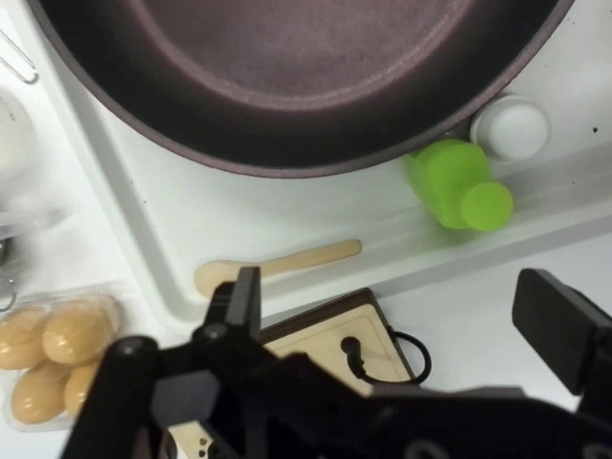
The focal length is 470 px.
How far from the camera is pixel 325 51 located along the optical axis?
29.8cm

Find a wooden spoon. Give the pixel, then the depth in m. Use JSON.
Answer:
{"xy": [278, 262], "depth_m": 0.343}

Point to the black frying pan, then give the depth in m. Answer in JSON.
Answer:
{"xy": [298, 143], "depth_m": 0.292}

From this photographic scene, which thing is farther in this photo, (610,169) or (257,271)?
(610,169)

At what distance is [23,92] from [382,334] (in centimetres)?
31.3

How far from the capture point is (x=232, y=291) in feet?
0.459

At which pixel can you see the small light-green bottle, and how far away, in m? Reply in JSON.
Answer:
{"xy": [453, 175], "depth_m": 0.227}

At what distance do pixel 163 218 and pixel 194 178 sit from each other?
4.0 cm

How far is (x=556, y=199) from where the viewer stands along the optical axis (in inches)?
11.85

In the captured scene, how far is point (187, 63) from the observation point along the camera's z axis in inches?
12.28

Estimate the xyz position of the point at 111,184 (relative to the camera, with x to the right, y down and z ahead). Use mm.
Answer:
(-138, -32, 329)

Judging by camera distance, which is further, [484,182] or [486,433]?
[484,182]

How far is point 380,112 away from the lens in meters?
0.291

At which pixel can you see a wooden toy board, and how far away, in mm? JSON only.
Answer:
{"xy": [329, 338], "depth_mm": 324}

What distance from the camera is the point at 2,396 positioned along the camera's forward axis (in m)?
0.424

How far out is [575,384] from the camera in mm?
132

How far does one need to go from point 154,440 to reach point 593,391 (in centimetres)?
8.9

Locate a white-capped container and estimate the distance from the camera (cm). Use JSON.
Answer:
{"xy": [512, 127], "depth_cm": 23.6}

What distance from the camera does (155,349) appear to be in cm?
10.7

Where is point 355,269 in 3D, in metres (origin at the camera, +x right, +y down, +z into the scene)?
(0.034, 0.028, 0.321)

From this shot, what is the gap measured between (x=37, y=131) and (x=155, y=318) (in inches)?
6.52
